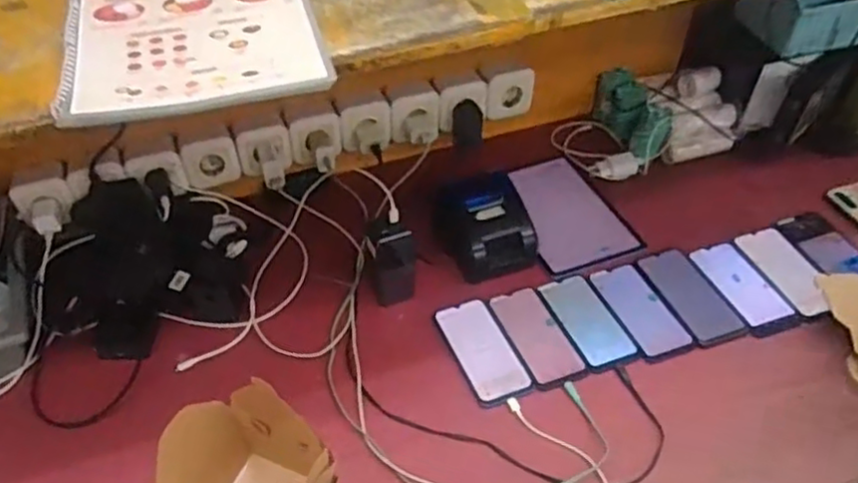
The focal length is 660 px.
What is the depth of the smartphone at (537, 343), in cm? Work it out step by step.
Edges: (511, 293), (565, 380)
Physical size parallel to the image plane ~ 13.9 cm
Apparent size = sqrt((565 - 511)**2 + (380 - 293)**2) = 102 px
Distance from the camera = focal length * physical size / apparent size = 660 * 13.9 / 102 = 89.9 cm
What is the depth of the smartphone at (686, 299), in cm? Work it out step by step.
Edges: (657, 253), (727, 340)
Physical size parallel to the image plane ~ 15.6 cm
Apparent size = sqrt((727 - 657)**2 + (340 - 253)**2) = 112 px
Distance from the camera = focal length * physical size / apparent size = 660 * 15.6 / 112 = 91.9 cm
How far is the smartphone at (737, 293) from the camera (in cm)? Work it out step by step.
Edges: (708, 247), (778, 328)
Physical size parallel to the image plane ~ 15.3 cm
Apparent size = sqrt((778 - 708)**2 + (328 - 247)**2) = 107 px
Distance from the camera = focal length * physical size / apparent size = 660 * 15.3 / 107 = 94.4 cm
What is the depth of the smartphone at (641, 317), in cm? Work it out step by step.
Edges: (604, 269), (673, 354)
Physical size parallel to the image plane ~ 15.2 cm
Apparent size = sqrt((673 - 604)**2 + (354 - 269)**2) = 109 px
Distance from the camera = focal length * physical size / apparent size = 660 * 15.2 / 109 = 92.0 cm
